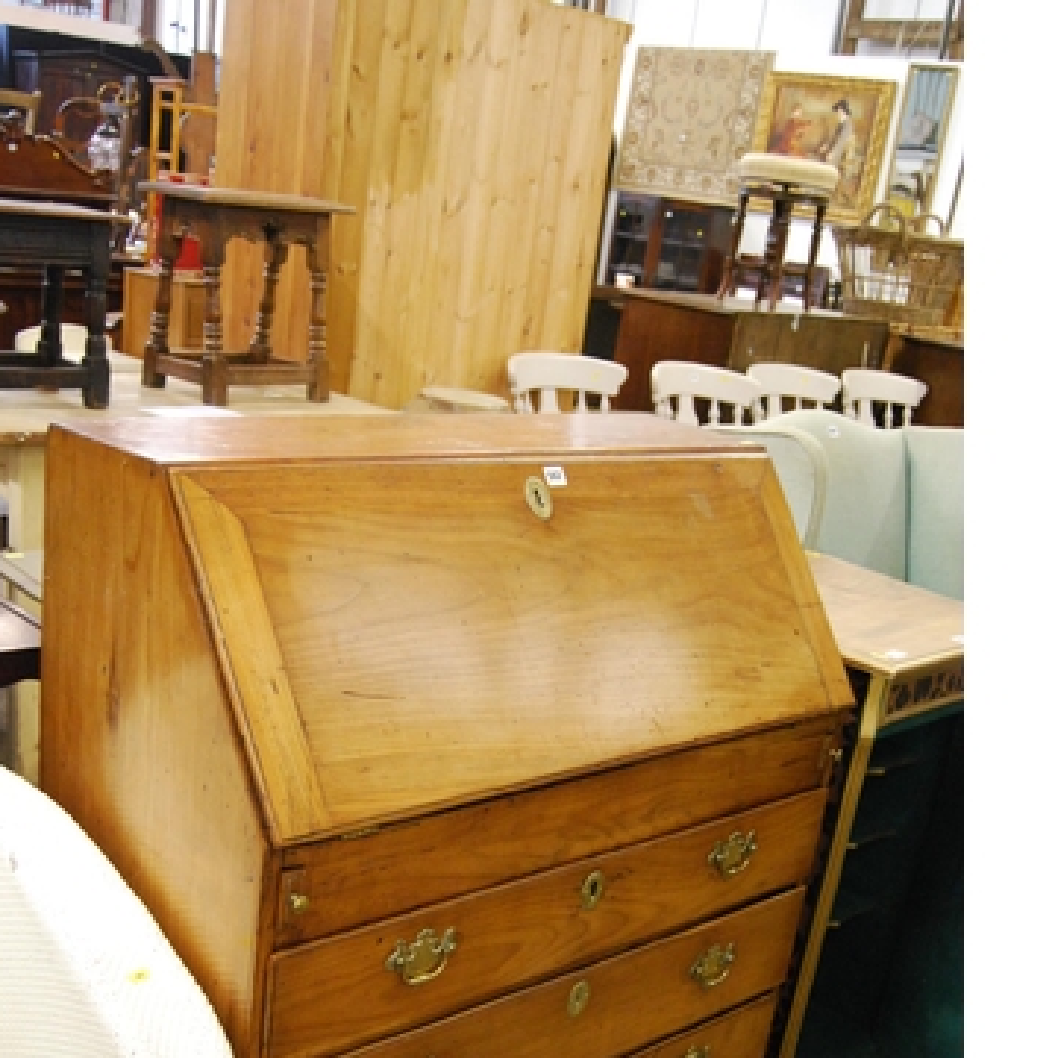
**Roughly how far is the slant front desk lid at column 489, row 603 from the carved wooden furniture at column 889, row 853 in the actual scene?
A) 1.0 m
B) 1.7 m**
A

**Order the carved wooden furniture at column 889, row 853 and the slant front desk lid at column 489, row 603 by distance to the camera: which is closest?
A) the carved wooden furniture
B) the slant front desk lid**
B

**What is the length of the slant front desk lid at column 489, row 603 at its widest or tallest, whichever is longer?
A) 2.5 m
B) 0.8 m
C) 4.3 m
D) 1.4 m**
B

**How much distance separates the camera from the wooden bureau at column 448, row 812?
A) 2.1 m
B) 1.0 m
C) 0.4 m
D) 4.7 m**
A

